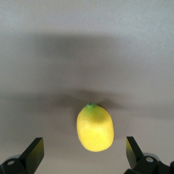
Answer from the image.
- the lemon at 95,127 left-right relation to gripper: Right.
- approach-axis distance from the jaw tips to the lemon at 95,127: 4.6 centimeters.
